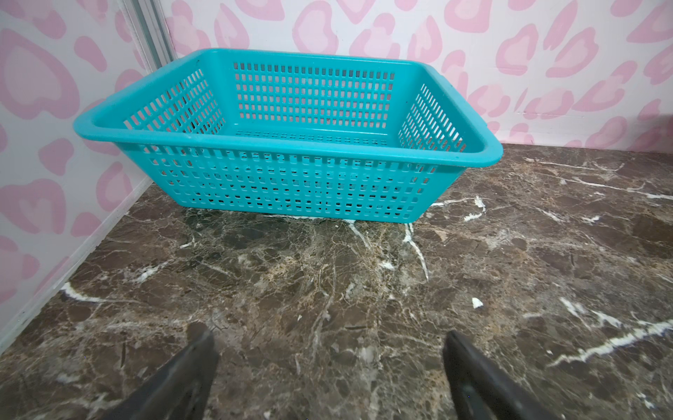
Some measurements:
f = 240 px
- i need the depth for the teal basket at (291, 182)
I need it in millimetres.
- 220 mm.
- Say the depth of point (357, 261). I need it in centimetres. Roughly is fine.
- 24 cm.
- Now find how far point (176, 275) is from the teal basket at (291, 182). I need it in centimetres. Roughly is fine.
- 13 cm.
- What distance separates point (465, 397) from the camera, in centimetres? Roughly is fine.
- 8 cm.
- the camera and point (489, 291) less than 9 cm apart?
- No.
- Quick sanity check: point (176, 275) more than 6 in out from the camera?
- Yes.
